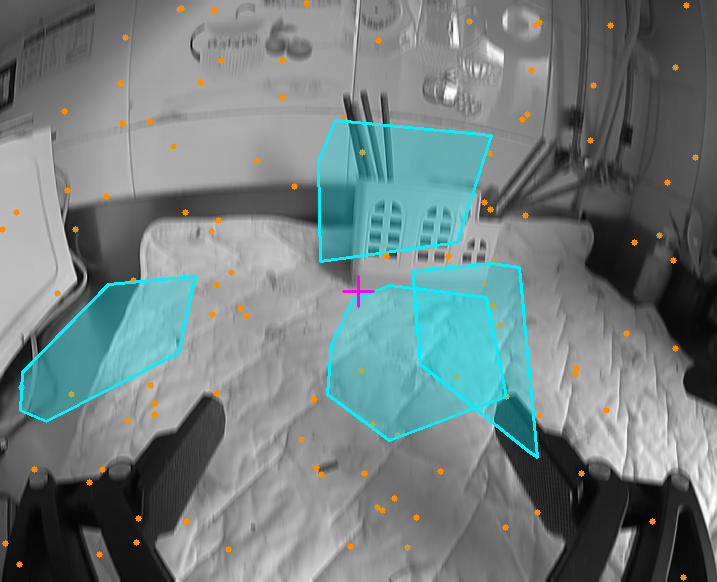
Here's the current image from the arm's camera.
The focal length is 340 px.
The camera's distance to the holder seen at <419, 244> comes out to 0.40 metres.
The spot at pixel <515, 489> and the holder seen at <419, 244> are 0.29 metres apart.
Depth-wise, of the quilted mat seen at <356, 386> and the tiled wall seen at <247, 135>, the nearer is the quilted mat.
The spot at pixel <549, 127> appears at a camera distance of 0.47 metres.
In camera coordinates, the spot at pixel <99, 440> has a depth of 0.19 metres.
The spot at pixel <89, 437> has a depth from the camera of 0.19 metres.
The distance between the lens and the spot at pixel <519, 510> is 0.18 metres.
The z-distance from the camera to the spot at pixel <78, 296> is 0.38 metres.
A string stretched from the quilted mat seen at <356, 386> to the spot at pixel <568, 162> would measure 0.49 metres.
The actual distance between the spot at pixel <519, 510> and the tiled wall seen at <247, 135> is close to 0.51 metres.
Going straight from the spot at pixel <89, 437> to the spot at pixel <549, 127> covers 0.74 metres.
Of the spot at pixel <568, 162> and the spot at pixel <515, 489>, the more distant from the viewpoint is the spot at pixel <568, 162>.
